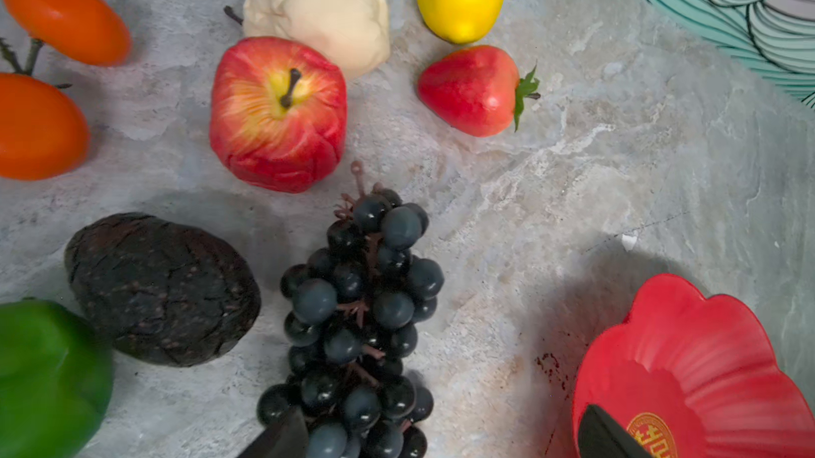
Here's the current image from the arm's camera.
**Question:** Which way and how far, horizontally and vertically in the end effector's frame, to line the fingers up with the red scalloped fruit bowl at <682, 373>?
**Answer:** Aligning the claw with the red scalloped fruit bowl at <682, 373> in the gripper frame takes 20.1 cm right and 14.5 cm down.

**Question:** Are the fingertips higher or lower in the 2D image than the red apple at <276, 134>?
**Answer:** In the 2D image, the fingertips appear lower than the red apple at <276, 134>.

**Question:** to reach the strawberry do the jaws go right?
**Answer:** Yes.

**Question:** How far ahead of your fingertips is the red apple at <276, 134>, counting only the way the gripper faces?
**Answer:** The red apple at <276, 134> is 9.0 cm ahead.

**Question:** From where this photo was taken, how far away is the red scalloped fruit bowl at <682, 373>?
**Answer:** About 28.4 cm from the camera.

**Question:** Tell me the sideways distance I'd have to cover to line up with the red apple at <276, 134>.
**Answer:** About 7.5 cm left, I think.

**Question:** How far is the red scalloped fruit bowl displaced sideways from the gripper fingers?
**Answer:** Roughly 20.1 cm right for the red scalloped fruit bowl.

